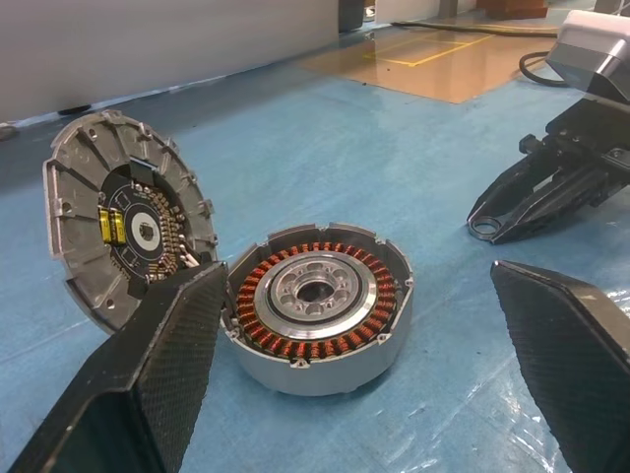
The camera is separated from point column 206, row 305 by 89 mm.
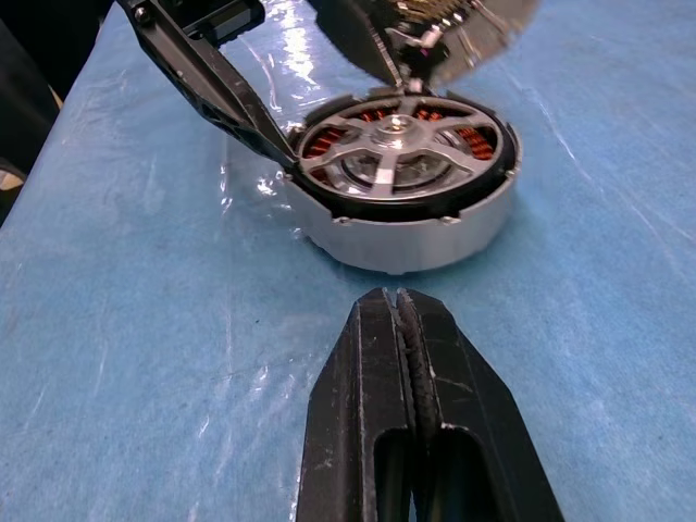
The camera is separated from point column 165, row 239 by 205 mm.
